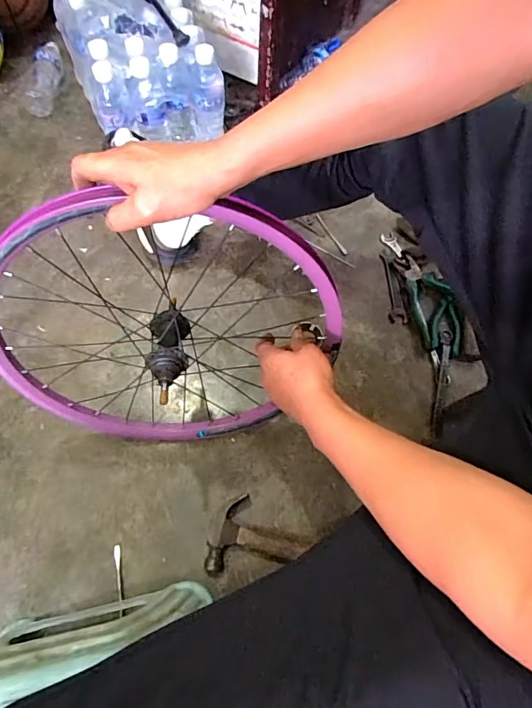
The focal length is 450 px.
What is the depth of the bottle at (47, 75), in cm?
100.3
